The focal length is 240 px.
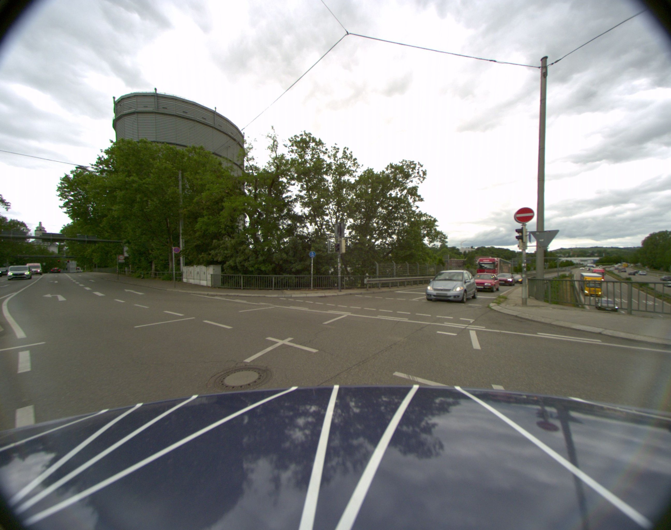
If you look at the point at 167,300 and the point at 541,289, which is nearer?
the point at 541,289

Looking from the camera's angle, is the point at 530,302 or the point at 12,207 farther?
the point at 12,207

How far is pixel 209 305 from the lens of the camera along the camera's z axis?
11.0 metres

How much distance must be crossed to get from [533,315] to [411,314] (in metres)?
3.96

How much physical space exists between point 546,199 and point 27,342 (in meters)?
19.1

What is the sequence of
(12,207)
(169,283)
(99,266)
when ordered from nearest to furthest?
(169,283) < (12,207) < (99,266)

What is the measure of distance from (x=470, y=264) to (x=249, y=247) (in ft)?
158

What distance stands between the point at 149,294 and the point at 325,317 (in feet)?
42.7

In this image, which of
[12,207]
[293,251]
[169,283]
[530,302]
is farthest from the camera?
[12,207]

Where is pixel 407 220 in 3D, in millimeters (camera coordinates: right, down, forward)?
(7240, -4811, 24106)

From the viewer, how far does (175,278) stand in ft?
78.4

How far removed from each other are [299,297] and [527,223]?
441 inches

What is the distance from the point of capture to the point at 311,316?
837 centimetres

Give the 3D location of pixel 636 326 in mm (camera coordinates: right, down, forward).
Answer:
(8106, 1579, 6367)

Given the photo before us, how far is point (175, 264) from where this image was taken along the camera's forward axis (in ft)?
83.2

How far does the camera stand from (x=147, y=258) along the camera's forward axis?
30.4 m

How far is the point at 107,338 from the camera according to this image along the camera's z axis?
5780mm

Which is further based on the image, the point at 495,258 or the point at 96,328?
the point at 495,258

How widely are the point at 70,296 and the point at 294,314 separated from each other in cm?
1510

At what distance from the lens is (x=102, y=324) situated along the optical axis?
286 inches

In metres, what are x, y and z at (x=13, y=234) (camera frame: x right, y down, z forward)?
(-38.12, -3.85, 27.74)

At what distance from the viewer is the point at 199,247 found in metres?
18.6

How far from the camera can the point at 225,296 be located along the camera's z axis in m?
13.7
